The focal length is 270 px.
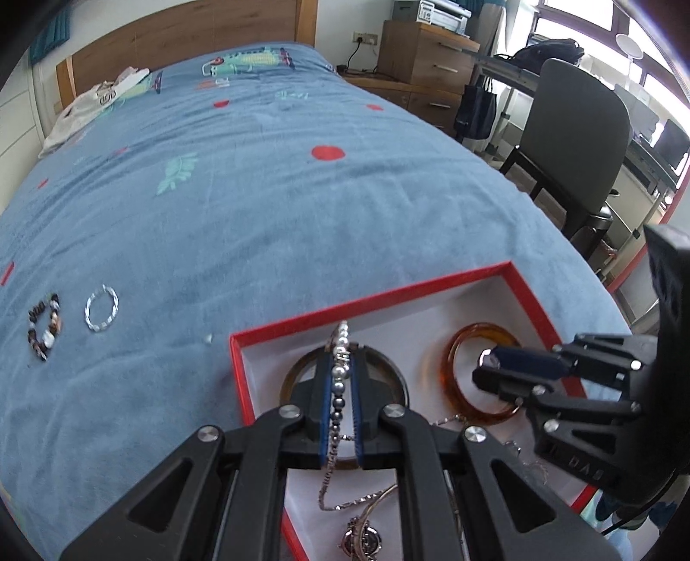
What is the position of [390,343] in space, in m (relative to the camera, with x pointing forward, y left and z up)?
(0.169, -0.031, -0.035)

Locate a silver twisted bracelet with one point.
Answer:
[101,309]

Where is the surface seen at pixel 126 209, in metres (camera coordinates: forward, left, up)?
(0.223, 0.253, 0.095)

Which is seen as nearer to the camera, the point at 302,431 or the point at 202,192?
the point at 302,431

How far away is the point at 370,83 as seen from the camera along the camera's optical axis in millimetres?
1080

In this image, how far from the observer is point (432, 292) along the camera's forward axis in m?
0.166

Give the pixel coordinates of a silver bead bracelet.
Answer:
[340, 350]

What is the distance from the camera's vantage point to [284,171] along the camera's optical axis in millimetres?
279

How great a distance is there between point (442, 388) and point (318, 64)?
1.240 meters

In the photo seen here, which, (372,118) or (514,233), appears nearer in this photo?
(514,233)

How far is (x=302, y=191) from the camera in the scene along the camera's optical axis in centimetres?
25.4

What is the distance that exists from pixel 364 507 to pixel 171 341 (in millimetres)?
158

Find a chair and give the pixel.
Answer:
(573, 143)

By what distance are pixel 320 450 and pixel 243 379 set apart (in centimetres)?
7.4

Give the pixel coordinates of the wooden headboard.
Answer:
(181, 39)

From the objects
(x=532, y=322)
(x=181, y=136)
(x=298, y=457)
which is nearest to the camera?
(x=298, y=457)

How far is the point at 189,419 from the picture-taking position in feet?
0.402

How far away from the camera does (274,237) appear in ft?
0.698

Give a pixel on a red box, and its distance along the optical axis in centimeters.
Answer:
(370, 302), 14.8 centimeters

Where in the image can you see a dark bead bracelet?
(45,325)

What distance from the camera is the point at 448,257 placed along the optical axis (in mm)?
219

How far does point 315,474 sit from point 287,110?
21.75 inches

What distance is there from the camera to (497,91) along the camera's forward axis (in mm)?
1085
